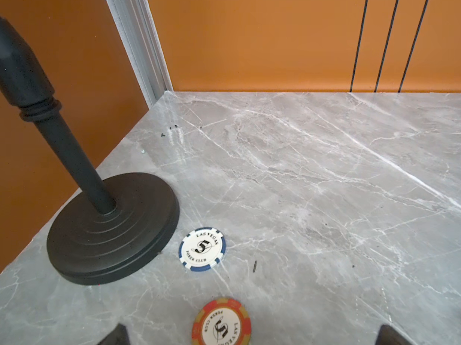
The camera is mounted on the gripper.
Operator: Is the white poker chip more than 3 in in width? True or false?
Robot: false
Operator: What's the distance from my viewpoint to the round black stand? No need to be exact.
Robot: From the look of it, the round black stand is 9 in from the camera.
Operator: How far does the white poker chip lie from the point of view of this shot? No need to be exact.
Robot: From the lens, the white poker chip is about 8 in away.
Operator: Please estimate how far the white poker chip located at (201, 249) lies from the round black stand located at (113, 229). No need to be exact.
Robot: distance from the white poker chip to the round black stand is roughly 3 in
